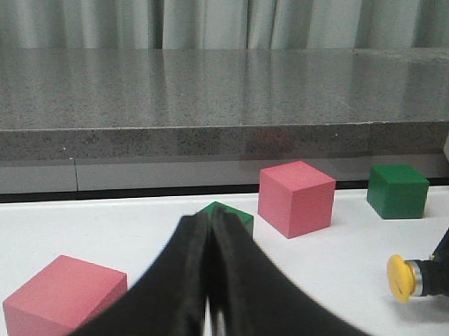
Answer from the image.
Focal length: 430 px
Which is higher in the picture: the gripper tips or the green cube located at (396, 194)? the green cube located at (396, 194)
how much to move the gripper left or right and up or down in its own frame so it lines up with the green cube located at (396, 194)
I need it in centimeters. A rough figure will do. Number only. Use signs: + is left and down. (-22, 15)
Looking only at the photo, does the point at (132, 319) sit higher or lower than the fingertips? lower
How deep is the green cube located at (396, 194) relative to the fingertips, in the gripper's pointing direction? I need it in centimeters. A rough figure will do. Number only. 34
